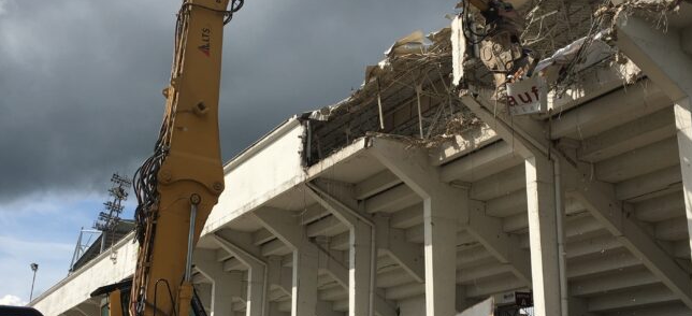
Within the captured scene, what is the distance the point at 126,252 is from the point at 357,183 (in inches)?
738

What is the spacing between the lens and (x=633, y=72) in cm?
1551

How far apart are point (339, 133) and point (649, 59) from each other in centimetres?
1284

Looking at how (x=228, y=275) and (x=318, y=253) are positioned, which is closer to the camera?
(x=318, y=253)

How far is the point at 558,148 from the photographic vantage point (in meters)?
18.3

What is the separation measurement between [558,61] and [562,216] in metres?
4.15

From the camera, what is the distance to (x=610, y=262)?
22461 mm

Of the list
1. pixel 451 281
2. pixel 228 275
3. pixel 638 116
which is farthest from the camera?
pixel 228 275

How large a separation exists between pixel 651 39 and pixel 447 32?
6.38m

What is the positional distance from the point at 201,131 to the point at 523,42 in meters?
8.71

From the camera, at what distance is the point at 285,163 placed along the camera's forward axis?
998 inches

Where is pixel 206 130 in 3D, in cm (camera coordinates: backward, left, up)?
(-1317, 227, 45)

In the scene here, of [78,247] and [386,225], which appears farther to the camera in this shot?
[78,247]

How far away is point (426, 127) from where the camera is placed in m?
23.6

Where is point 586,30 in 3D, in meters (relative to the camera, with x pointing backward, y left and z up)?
(-20.27, -6.15, 3.26)

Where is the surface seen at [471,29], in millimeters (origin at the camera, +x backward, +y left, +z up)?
(-18138, -2853, 2926)

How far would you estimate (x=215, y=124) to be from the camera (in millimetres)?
13310

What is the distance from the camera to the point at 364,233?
24.8 metres

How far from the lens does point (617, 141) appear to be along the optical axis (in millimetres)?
17740

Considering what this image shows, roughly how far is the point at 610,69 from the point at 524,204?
22.1 ft

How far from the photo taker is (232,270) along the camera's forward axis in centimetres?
3486

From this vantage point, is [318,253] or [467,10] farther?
[318,253]

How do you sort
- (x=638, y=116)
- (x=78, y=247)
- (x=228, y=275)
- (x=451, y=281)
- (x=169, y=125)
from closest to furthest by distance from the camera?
(x=169, y=125)
(x=638, y=116)
(x=451, y=281)
(x=228, y=275)
(x=78, y=247)
